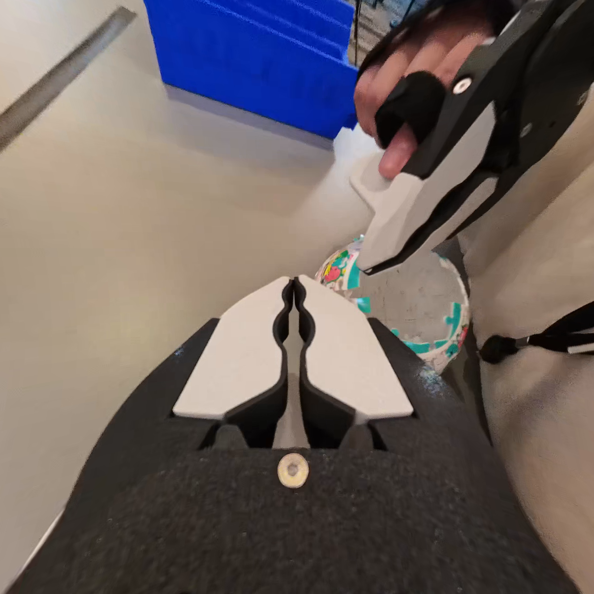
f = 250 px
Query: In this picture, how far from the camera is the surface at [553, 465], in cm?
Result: 21.9
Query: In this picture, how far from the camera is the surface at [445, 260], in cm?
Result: 17.8
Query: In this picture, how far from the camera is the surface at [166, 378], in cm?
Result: 7.2
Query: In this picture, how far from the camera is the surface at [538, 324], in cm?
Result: 25.8
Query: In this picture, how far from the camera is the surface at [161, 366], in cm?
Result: 7.6
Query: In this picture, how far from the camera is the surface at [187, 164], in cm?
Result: 30.3
